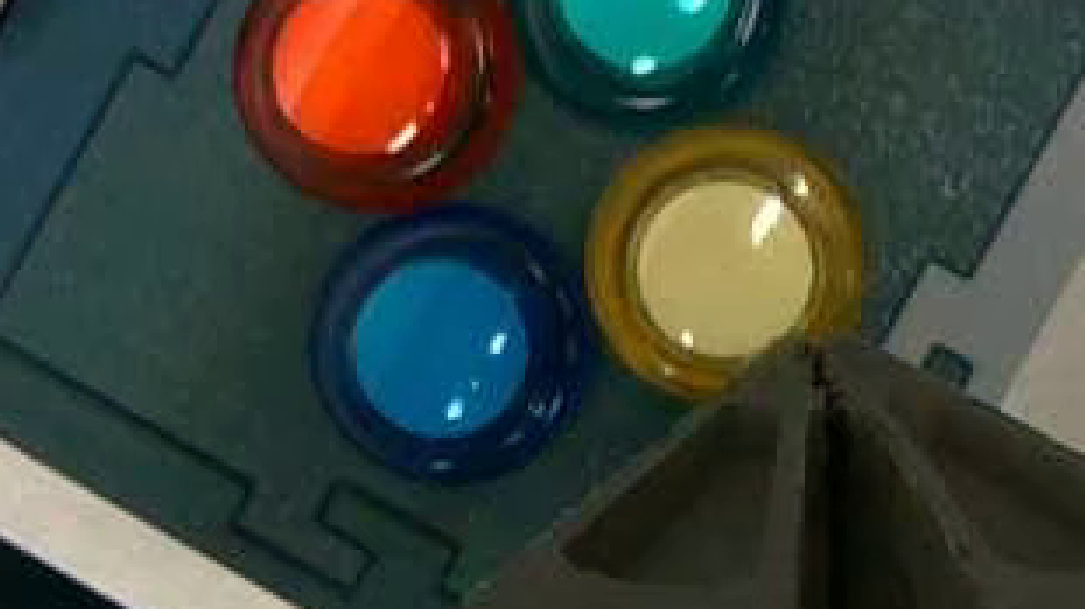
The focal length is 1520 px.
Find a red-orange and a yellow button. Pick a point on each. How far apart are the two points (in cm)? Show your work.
Red-orange: at (372, 64), depth ~ 17.3 cm
Yellow button: at (722, 260), depth ~ 17.3 cm
Gap across the image ~ 4.6 cm
Depth gap = 17.3 - 17.3 = 0.0 cm
Straight-line distance = sqrt(gap across the image**2 + depth gap**2) = sqrt(4.6**2 + 0.0**2) = 4.6 cm
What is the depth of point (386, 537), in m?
0.180
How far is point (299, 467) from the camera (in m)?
0.180
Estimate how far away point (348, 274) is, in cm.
17.6
